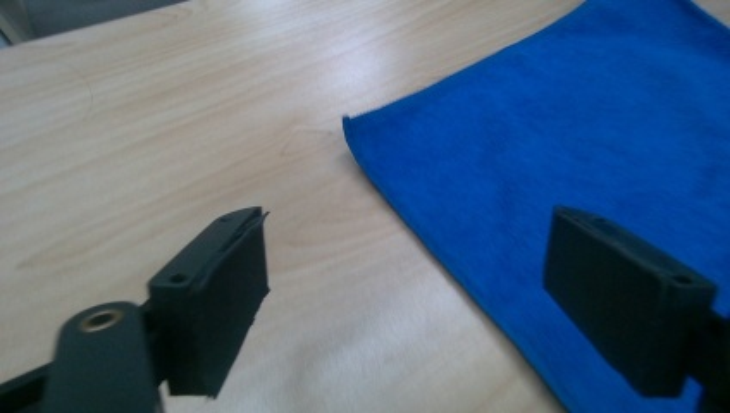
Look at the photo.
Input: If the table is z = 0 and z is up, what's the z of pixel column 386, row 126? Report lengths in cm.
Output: Approximately 0.0 cm.
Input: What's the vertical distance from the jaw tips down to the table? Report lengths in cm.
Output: Approximately 5.6 cm.
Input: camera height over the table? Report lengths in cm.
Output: Approximately 15.3 cm.
